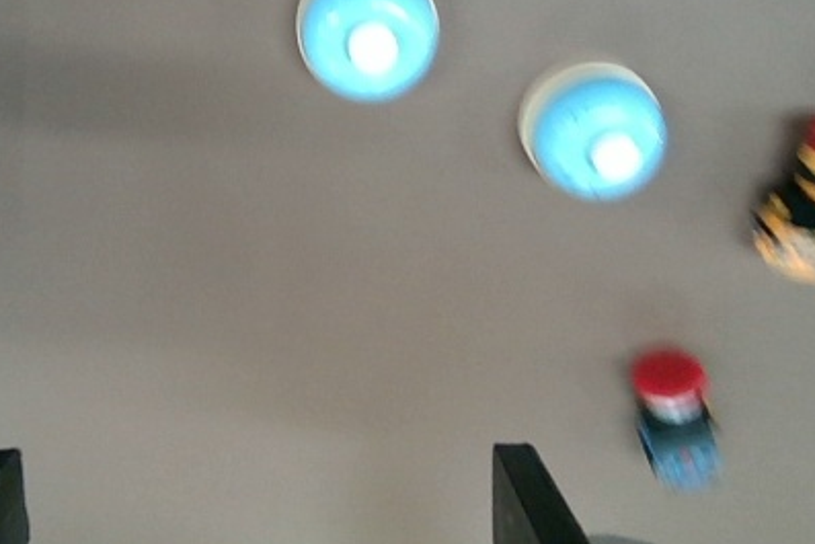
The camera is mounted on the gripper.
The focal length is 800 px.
The white button at pixel (372, 44) appears at a camera distance of 13.0 inches.
To fit around the white button at pixel (372, 44), the fingers should spread 0.9 inches.
